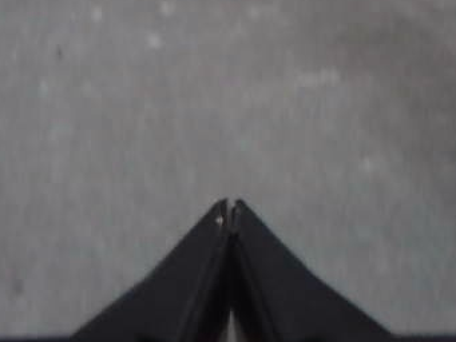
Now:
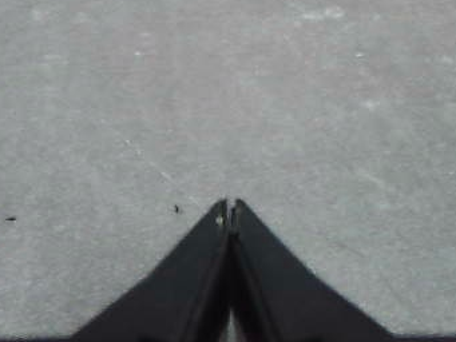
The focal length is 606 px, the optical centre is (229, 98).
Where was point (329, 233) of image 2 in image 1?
hidden
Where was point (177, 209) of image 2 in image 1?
hidden
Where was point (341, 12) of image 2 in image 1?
[337, 76]
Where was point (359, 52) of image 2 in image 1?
[354, 114]
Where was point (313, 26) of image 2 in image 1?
[310, 89]
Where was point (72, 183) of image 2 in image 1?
[77, 248]
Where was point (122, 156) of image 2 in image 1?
[125, 221]
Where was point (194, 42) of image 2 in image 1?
[195, 108]
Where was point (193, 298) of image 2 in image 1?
on the gripper
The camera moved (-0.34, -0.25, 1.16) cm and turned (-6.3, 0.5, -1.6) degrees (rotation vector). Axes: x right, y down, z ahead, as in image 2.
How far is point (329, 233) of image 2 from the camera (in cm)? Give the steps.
Match in image 1: hidden, so can't triangulate
Estimated depth: about 26.8 cm
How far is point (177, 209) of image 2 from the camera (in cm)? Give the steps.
Match in image 1: hidden, so can't triangulate
Estimated depth: about 27.8 cm
